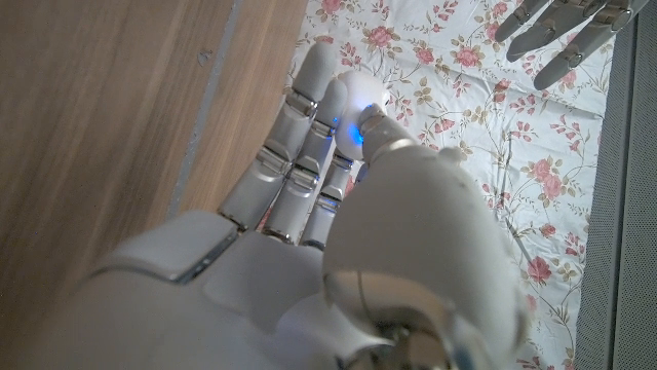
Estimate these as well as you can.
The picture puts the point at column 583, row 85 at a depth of 61.6 centimeters.
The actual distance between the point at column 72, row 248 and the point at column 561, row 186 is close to 90.4 centimeters.
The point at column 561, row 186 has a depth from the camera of 59.9 centimeters.
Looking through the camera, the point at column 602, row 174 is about 60.3 centimeters away.
